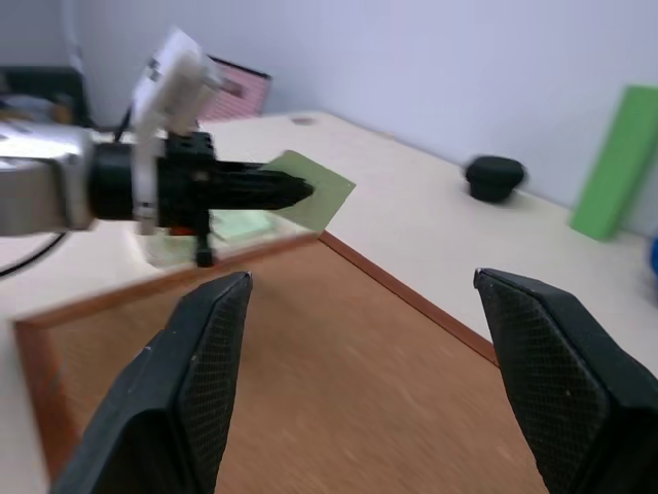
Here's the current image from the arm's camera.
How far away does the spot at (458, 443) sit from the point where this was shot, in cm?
24.1 cm.
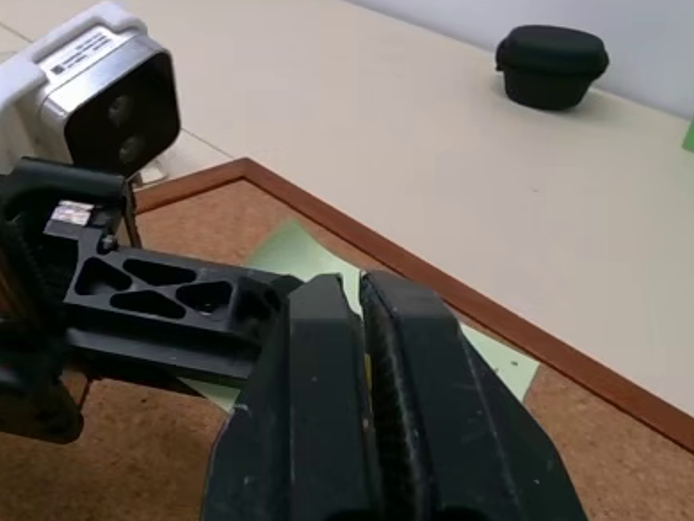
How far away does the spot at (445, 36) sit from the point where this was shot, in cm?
75.0 cm.
